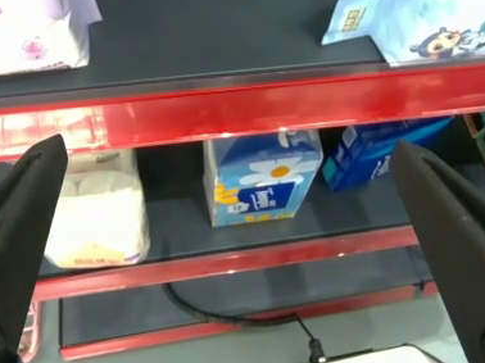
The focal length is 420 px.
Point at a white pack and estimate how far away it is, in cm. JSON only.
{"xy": [98, 216], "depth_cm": 54.6}
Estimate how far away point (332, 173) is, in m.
0.696
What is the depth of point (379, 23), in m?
0.288
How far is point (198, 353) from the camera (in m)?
1.059
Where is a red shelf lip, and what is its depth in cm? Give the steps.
Location: (213, 119)
Endpoints: (197, 90), (202, 138)
Size in pixels = sqrt((202 - 197)^2 + (138 - 90)^2) = 48 px
Actual size: about 3.6 cm
Depth = focal length * actual size / size in pixels = 420 * 3.6 / 48 = 31.5 cm
